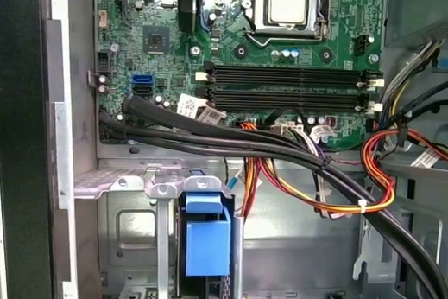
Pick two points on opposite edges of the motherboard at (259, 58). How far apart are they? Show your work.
True size ≈ 24.5 cm
Endpoints: (96, 57), (379, 59)
Size in pixels = √((379 − 96)² + (59 − 57)²) = 283 px
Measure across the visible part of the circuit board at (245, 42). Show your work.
True size ≈ 24.8 cm
Endpoints: (97, 42), (381, 42)
Size in pixels = 381 − 97 = 284 px
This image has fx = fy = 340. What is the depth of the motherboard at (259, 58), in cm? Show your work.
Depth = focal length × true size / size in pixels = 340 × 24.5 / 283 = 29.4 cm
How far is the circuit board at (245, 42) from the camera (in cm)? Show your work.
Depth = focal length × true size / size in pixels = 340 × 24.8 / 284 = 29.7 cm
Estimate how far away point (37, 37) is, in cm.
13.0
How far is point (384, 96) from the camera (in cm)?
30.9
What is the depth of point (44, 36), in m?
0.133
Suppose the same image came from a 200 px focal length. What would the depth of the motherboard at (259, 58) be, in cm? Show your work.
Depth = focal length × true size / size in pixels = 200 × 24.5 / 283 = 17.3 cm
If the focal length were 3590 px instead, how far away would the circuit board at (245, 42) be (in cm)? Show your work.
Depth = focal length × true size / size in pixels = 3590 × 24.8 / 284 = 313.5 cm
